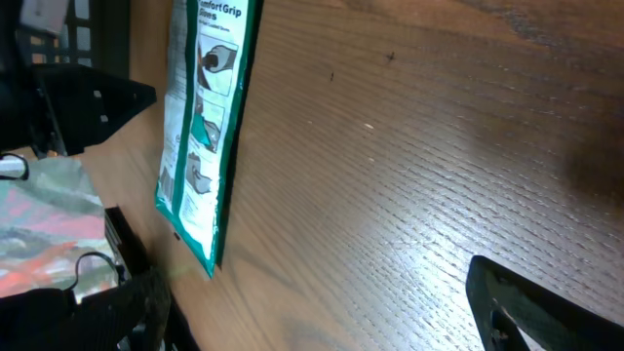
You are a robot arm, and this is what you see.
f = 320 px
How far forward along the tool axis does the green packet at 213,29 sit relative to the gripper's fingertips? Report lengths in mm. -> 191mm.
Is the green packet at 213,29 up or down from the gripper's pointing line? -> Up.
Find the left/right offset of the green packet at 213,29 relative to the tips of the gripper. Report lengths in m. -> 0.074m left.
